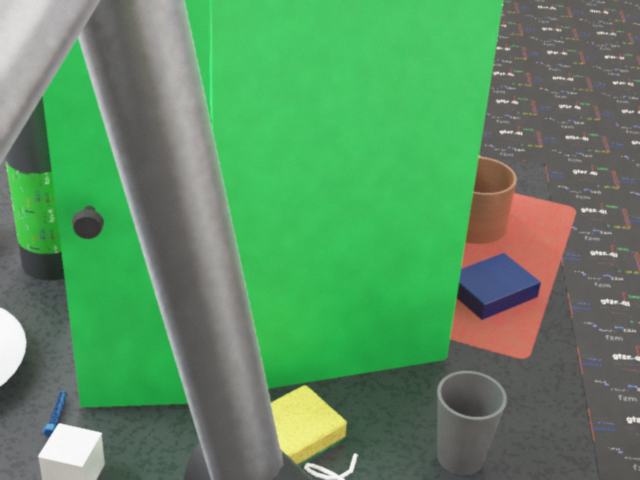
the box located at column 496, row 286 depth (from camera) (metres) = 1.23
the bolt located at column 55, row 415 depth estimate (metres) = 1.05
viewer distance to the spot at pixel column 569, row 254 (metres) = 2.84
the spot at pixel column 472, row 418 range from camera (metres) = 0.97
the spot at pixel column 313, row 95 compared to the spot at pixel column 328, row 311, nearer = spot at pixel column 313, row 95
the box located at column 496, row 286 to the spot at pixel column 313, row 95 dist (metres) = 0.42
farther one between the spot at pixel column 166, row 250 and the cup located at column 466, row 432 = cup located at column 466, row 432
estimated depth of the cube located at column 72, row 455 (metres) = 0.96
